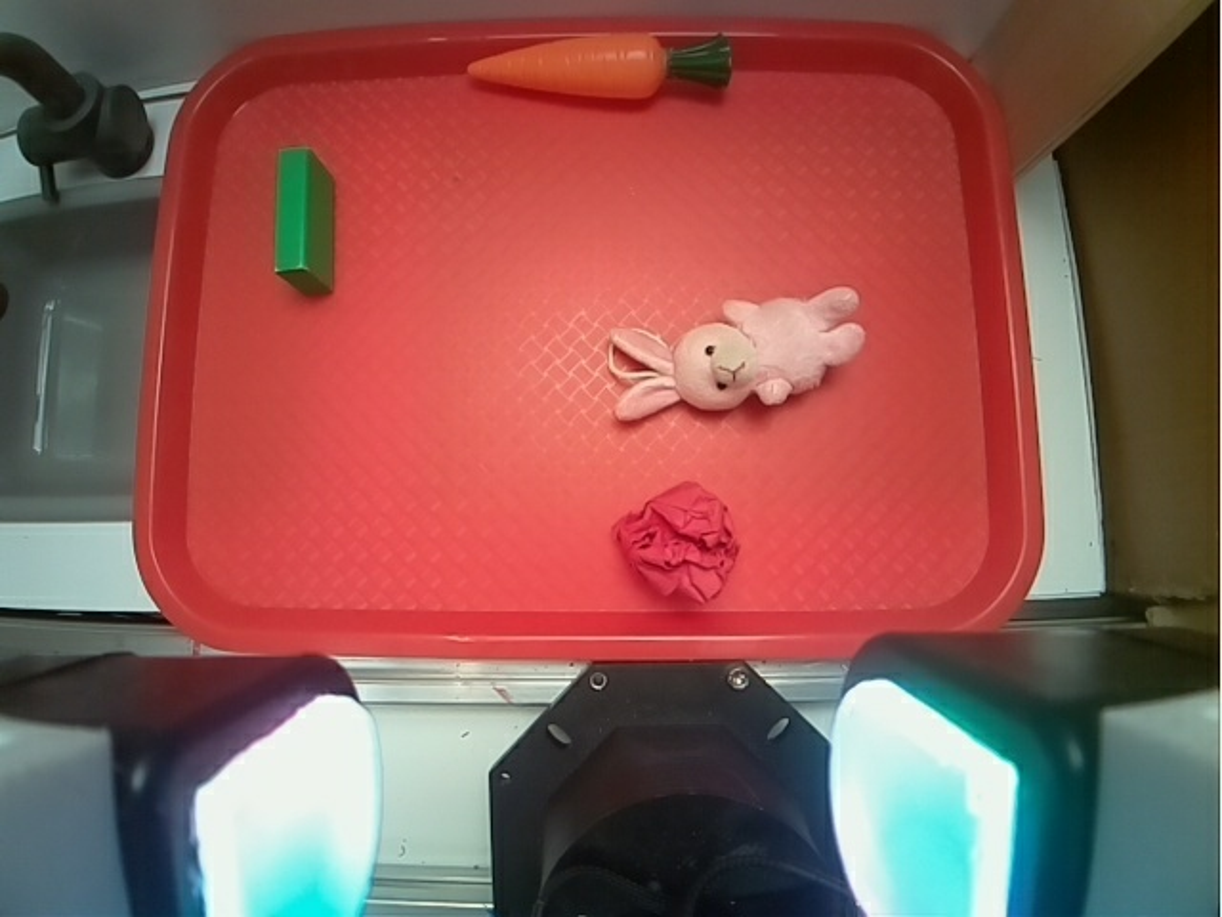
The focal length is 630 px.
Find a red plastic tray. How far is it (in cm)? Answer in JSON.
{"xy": [573, 629], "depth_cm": 27.5}
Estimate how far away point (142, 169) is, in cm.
32.1
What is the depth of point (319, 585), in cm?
28.8
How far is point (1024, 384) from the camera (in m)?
0.273
